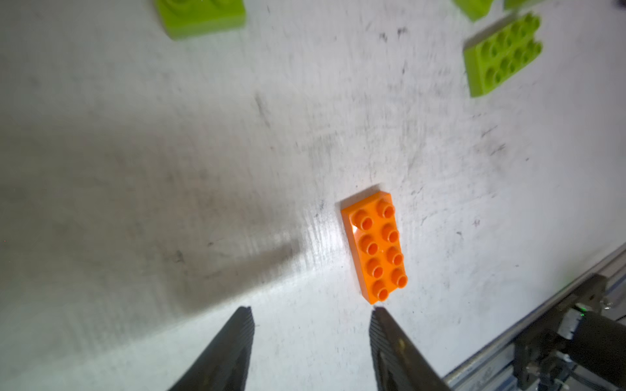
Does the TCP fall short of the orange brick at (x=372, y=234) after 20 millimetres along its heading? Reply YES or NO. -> YES
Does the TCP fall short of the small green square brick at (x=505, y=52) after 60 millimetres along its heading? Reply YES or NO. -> YES
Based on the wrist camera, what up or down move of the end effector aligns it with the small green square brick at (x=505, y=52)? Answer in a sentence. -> Seen from the wrist camera, the small green square brick at (x=505, y=52) sits off the gripper axis vertically, at 102 millimetres up.
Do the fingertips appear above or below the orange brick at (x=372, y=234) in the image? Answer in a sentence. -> The fingertips appear below the orange brick at (x=372, y=234) in the image.
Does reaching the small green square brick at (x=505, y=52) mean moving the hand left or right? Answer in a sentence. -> The small green square brick at (x=505, y=52) is positioned to the gripper's right.
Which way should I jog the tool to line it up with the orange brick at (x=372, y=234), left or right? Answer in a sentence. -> The orange brick at (x=372, y=234) lies to the gripper's right.
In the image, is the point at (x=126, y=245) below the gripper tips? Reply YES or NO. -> NO.
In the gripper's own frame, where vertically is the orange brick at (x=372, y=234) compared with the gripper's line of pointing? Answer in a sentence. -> In the gripper frame, the vertical correction needed to align with the orange brick at (x=372, y=234) is 8 millimetres up.
